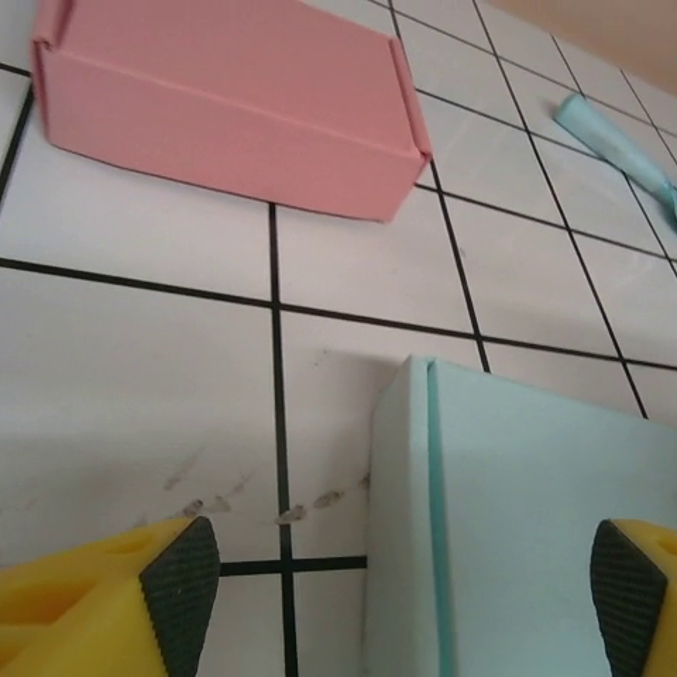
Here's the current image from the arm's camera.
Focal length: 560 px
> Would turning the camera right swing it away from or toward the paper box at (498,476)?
Toward
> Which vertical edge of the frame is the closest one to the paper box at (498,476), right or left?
Right
